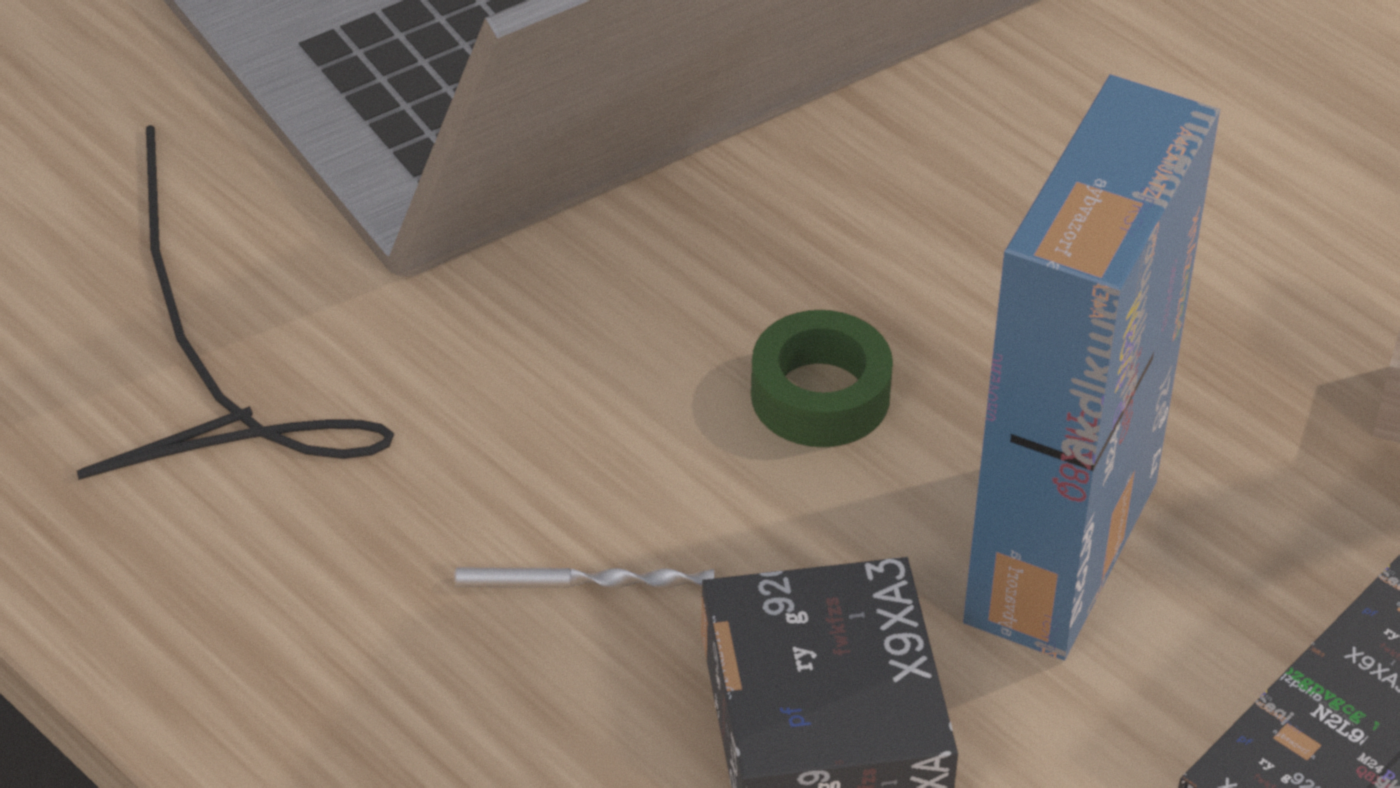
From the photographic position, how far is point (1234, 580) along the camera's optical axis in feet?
3.776

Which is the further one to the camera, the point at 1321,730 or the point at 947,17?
the point at 947,17

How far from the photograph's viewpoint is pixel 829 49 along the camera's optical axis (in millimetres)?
1269

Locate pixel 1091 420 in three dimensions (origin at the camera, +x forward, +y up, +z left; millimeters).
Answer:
(1037, -8, -123)

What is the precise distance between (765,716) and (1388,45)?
452 millimetres

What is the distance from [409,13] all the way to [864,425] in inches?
11.03

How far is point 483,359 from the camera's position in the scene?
1.219 m

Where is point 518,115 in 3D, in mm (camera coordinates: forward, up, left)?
(1143, 97, 63)

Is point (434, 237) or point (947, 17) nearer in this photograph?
point (434, 237)

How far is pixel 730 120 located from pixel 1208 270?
0.194 m

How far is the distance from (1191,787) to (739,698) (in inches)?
5.85

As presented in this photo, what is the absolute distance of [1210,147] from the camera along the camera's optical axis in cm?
105.5

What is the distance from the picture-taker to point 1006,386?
1044mm

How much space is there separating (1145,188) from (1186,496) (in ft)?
0.617

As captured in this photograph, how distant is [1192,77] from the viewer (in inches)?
52.37

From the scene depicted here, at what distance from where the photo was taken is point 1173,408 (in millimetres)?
1206

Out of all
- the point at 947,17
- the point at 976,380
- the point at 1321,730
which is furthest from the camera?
the point at 947,17

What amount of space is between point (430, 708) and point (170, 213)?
0.865 ft

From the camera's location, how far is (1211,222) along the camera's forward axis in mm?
1273

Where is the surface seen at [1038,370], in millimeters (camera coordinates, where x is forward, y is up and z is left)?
(1033, 7, -106)

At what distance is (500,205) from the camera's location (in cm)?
122.7

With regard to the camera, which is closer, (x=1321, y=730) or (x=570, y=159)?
(x=1321, y=730)

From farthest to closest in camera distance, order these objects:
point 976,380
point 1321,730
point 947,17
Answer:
point 947,17
point 976,380
point 1321,730
